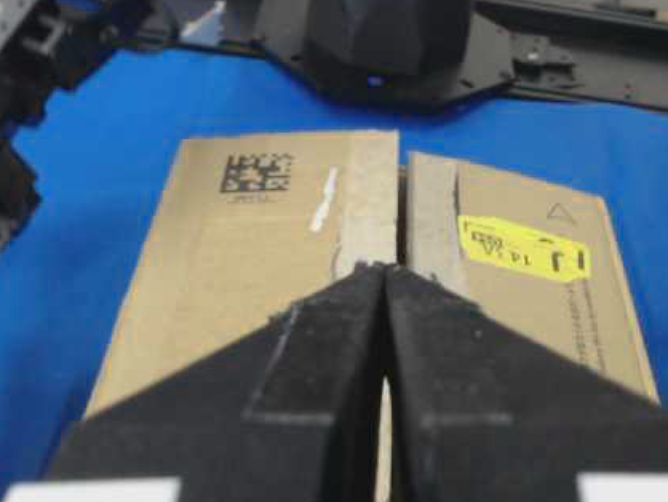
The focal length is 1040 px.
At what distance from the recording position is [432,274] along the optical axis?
16.63 inches

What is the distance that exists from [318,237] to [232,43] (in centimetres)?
41.3

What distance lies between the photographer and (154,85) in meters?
0.743

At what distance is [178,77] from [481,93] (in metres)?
0.229

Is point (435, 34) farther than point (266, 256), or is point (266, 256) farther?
point (435, 34)

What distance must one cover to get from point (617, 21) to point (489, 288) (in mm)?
601

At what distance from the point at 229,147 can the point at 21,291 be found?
0.152 m

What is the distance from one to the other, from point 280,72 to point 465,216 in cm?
35.9

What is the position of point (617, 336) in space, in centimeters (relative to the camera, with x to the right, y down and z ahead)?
(11.6, 3.5, 41.9)

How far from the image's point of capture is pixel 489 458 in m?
0.073

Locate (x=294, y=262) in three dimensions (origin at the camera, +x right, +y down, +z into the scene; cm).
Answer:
(-1.6, 0.5, 41.7)

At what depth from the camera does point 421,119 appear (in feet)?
2.492

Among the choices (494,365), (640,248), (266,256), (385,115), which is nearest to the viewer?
(494,365)

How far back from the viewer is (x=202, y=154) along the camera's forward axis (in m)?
0.474

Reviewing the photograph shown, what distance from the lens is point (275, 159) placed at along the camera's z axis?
0.475 metres

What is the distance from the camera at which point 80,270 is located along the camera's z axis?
0.571 m

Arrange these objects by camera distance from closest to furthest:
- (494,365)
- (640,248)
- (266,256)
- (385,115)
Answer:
1. (494,365)
2. (266,256)
3. (640,248)
4. (385,115)

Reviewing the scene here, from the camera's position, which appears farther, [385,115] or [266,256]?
[385,115]

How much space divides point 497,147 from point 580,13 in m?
0.278

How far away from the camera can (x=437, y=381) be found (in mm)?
88

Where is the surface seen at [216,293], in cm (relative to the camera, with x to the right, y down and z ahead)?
(-4.5, 1.6, 39.8)

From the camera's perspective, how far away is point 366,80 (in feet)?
2.502

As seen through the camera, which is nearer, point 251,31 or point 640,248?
point 640,248
